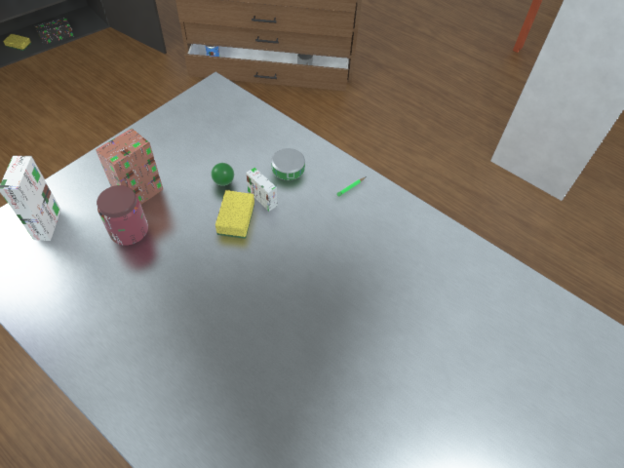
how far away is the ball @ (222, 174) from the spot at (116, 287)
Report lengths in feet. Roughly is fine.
Approximately 1 ft
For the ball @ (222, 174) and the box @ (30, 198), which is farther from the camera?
The ball
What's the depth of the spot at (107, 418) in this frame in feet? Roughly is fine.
Approximately 3 ft
